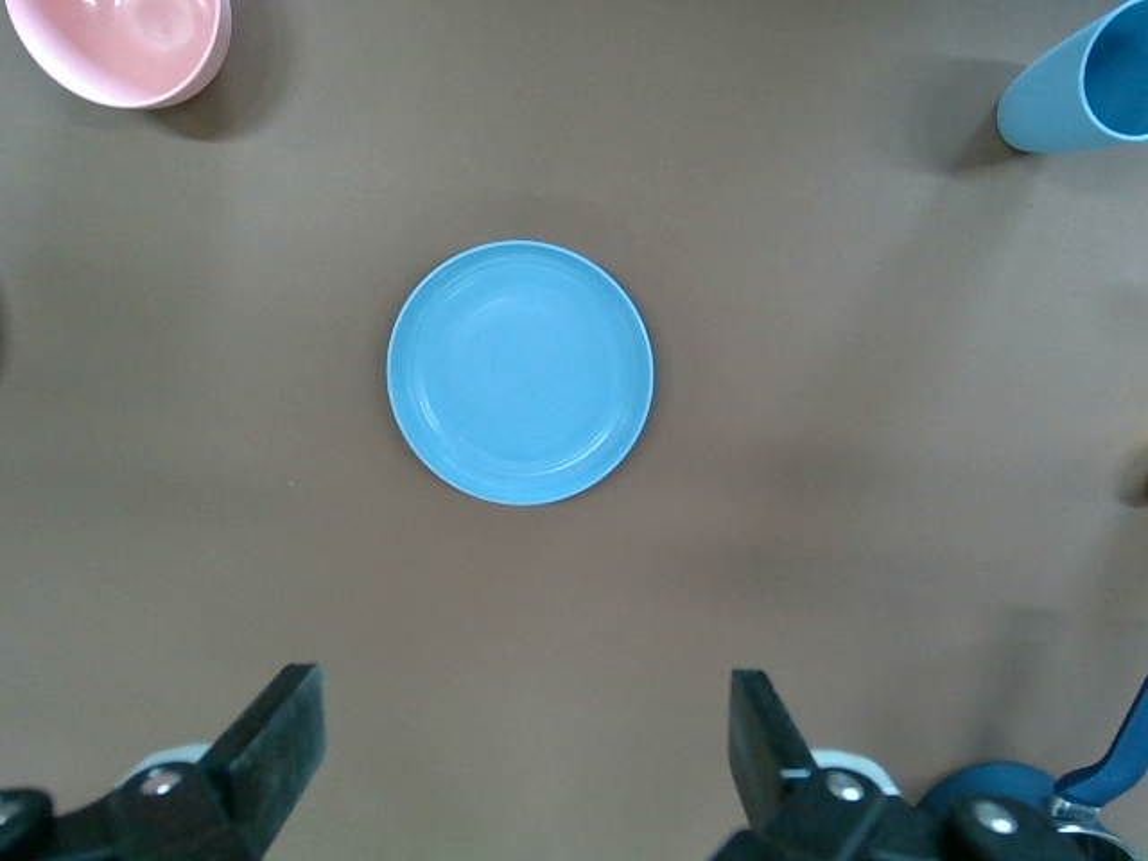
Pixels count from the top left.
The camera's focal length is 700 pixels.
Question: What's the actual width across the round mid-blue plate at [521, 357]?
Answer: ~20.0 centimetres.

